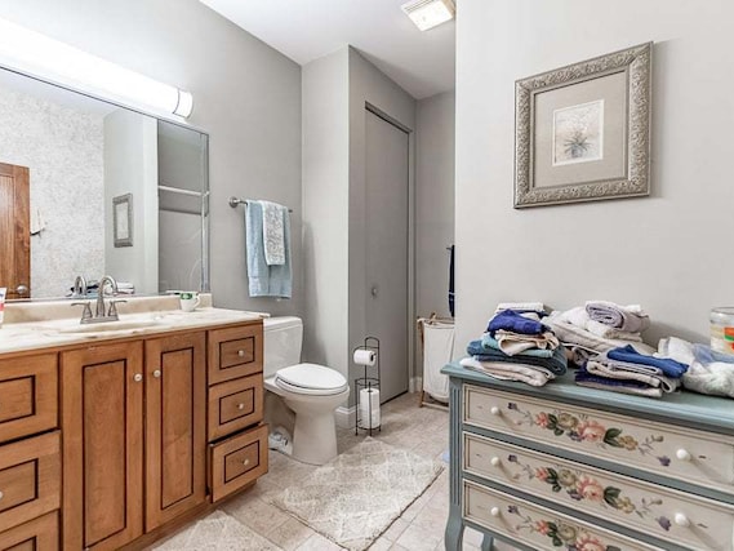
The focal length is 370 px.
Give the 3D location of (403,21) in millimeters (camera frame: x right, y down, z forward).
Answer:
(213, -1528, 2251)

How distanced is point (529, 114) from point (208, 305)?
1.84 m

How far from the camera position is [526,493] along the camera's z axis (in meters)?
1.11

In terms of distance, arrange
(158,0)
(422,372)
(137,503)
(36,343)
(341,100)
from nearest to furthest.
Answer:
(36,343) → (137,503) → (158,0) → (341,100) → (422,372)

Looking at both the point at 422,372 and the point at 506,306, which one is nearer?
the point at 506,306

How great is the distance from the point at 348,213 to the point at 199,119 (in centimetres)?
106

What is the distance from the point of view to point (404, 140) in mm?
3242

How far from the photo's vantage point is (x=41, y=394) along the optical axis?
3.53ft

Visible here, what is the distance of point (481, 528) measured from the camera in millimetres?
1186

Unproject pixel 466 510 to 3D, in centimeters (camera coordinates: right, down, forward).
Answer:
(32, 76, 121)

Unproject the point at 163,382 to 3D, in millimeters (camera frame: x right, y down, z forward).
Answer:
(-779, 408, 1383)

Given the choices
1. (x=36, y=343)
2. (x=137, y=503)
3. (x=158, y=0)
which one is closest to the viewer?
(x=36, y=343)

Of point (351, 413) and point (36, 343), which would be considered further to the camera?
point (351, 413)

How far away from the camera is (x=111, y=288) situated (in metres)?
1.74

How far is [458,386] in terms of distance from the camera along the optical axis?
47.9 inches

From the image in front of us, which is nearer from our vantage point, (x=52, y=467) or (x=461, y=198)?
(x=52, y=467)

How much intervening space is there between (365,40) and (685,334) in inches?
91.9

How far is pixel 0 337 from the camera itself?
113 cm

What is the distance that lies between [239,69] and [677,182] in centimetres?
229

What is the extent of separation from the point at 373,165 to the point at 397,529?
7.55 ft

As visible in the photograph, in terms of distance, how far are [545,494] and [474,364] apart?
1.31ft

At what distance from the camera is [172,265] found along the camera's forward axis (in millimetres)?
1978

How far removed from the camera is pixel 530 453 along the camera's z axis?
110 cm
